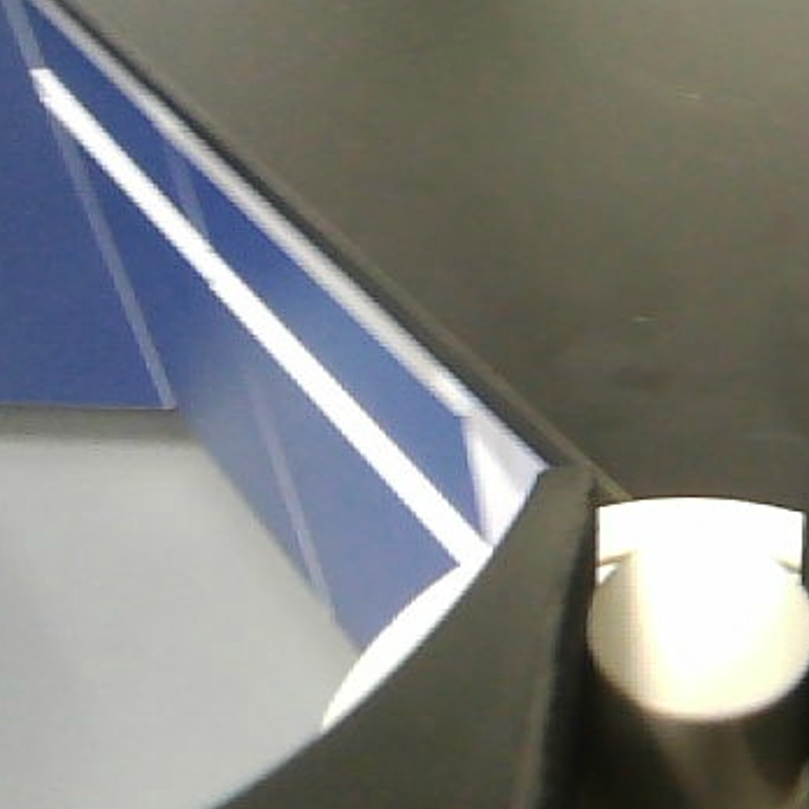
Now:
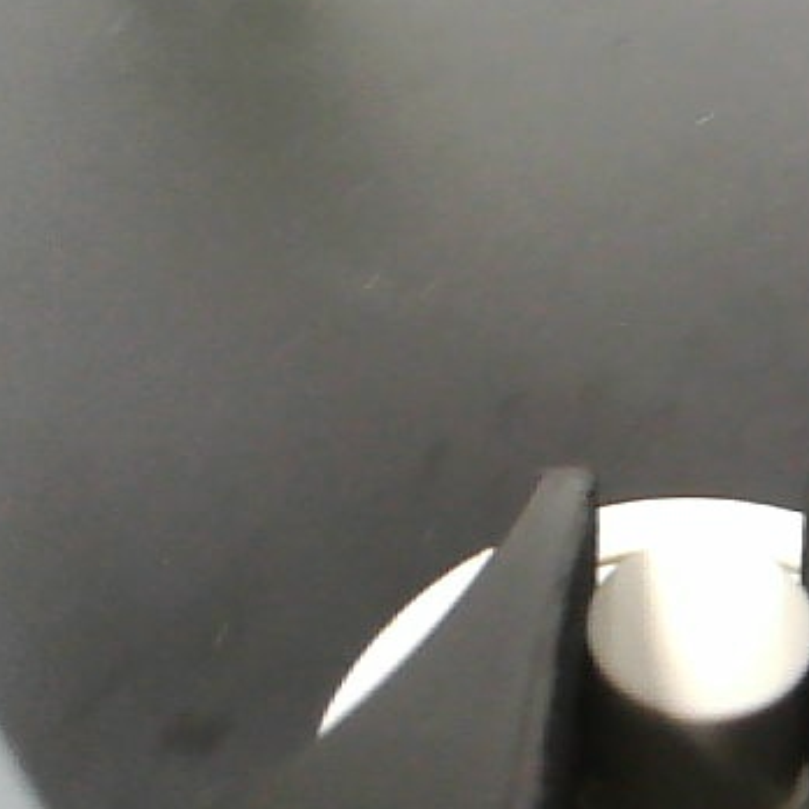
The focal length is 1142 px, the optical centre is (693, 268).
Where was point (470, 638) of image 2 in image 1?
on the gripper
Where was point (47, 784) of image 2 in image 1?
[528, 407]
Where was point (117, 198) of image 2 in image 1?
[438, 15]
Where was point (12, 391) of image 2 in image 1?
[398, 147]
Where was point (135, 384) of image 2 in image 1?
[506, 151]
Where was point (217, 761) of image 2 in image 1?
[665, 401]
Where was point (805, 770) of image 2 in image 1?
on the gripper
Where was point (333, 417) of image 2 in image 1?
[685, 187]
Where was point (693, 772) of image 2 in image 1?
moved
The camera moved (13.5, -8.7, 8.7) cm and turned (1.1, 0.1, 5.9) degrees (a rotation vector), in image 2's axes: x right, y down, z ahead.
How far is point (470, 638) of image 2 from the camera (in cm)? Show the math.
In image 1: it moves with the camera, so can't triangulate
Depth: about 8.4 cm
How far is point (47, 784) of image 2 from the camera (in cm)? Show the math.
In image 1: (528, 407)
Lens distortion: small
With the camera's turn undone = (528, 407) rotated by (-1.1, -0.1, -5.9) degrees = (542, 446)
Parallax in x = 542 - 47 = 495 px
Pixels from centre = 542 - 693 = -151 px
Depth = (focal length * move right - pixels from centre * move ahead) / parallax = (1142 * 13.5 - (-151) * 8.7) / 495 = (15417 - (-1313.7)) / 495 = 16730.7 / 495 = 33.8 cm
